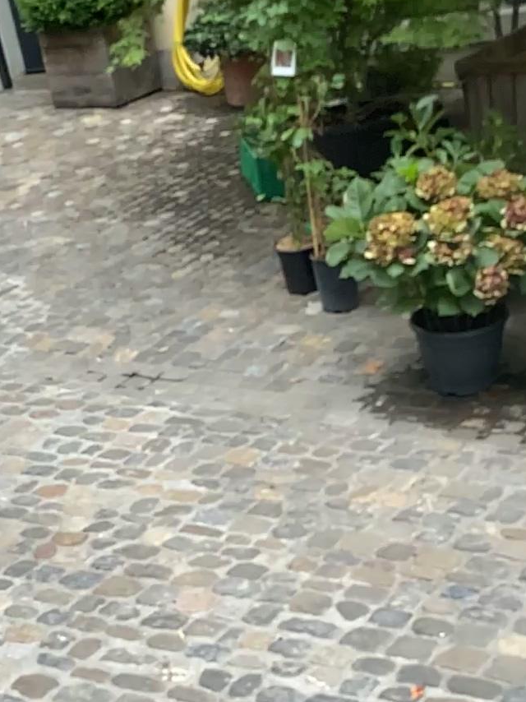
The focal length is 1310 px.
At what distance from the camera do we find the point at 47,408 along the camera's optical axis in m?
4.46

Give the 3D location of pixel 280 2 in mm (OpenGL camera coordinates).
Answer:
(67, 1257, -4920)

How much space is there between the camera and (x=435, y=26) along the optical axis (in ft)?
15.9

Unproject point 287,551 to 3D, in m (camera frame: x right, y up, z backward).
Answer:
(0.06, -0.50, -3.27)

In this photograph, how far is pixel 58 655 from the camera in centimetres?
294

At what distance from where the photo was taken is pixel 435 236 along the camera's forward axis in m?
3.91

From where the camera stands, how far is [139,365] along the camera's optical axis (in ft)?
15.6

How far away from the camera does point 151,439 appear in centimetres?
409

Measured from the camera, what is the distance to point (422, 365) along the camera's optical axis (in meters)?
4.13

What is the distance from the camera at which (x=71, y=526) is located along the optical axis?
357cm

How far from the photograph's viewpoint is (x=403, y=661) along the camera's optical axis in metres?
2.72
